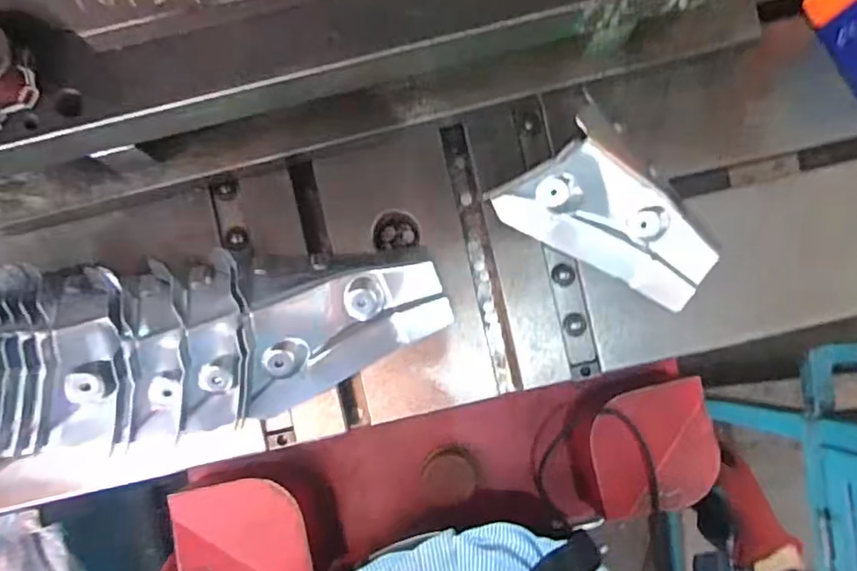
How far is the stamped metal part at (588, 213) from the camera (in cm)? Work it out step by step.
Edges: (526, 171), (695, 293)
Actual size ~ 19.4 cm
Apparent size = sqrt((695 - 526)**2 + (293 - 171)**2) = 208 px
Focal length ~ 570 px
Depth = focal length * actual size / apparent size = 570 * 19.4 / 208 = 53.2 cm
